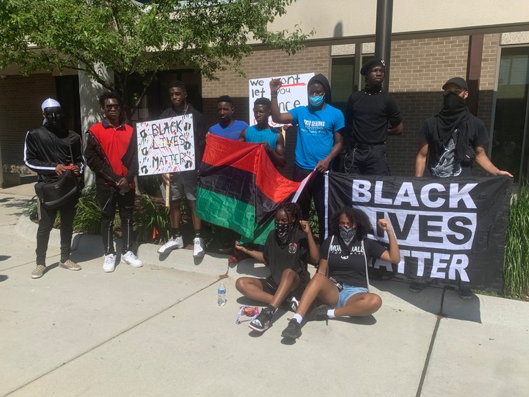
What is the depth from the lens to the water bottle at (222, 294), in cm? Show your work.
Opposite edges: (222, 282), (221, 306)
Actual span across the line of sight: about 23.3 cm
Span in pixels = sqrt((222 - 221)^2 + (306 - 282)^2) = 24 px
Focal length: about 480 px
Depth = focal length * actual span / span in pixels = 480 * 23.3 / 24 = 466.0 cm
